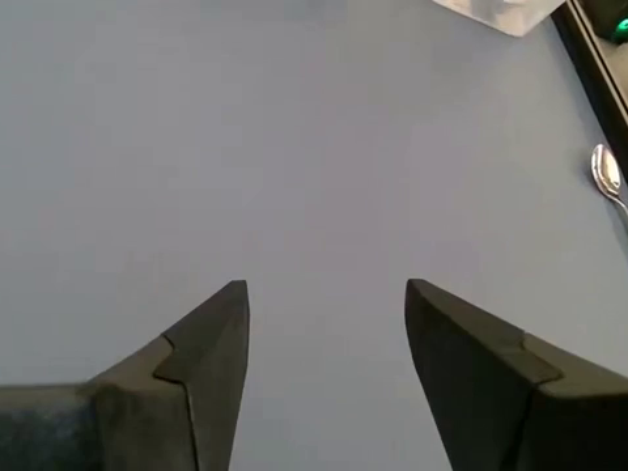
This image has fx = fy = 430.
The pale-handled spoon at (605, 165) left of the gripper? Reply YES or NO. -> NO
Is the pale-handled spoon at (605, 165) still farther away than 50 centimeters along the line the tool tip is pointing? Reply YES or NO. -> NO
